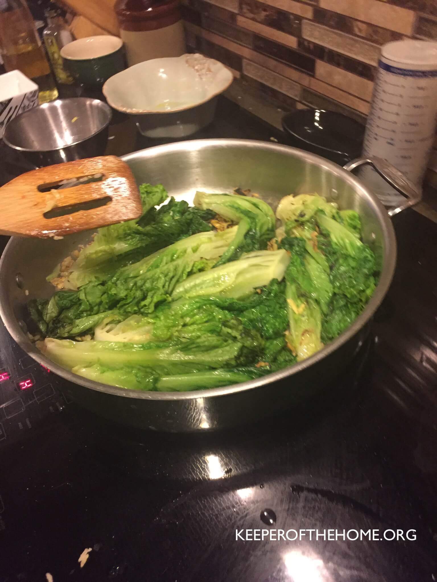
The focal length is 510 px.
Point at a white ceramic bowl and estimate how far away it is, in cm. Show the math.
Location: (169, 93)
Edges: (107, 101), (229, 84)
Apparent size = sqrt((229 - 107)^2 + (101 - 84)^2) = 123 px
True size ≈ 15.0 cm
Distance from the camera = focal length * true size / apparent size = 510 * 15.0 / 123 = 62.2 cm
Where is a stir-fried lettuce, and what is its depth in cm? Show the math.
Location: (208, 291)
Edges: (40, 329), (373, 254)
Apparent size = sqrt((373 - 40)^2 + (329 - 254)^2) = 341 px
True size ≈ 29.5 cm
Distance from the camera = focal length * true size / apparent size = 510 * 29.5 / 341 = 44.1 cm
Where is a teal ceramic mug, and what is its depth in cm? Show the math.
Location: (94, 58)
Edges: (63, 63), (124, 54)
Apparent size = sqrt((124 - 63)^2 + (63 - 54)^2) = 62 px
True size ≈ 8.3 cm
Distance from the camera = focal length * true size / apparent size = 510 * 8.3 / 62 = 68.3 cm
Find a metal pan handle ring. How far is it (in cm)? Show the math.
Location: (391, 180)
Edges: (357, 158), (417, 202)
Apparent size = sqrt((417 - 357)^2 + (202 - 158)^2) = 74 px
True size ≈ 6.3 cm
Distance from the camera = focal length * true size / apparent size = 510 * 6.3 / 74 = 43.4 cm
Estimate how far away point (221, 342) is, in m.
0.40
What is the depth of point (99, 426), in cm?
40.3
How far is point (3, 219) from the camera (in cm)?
39.8
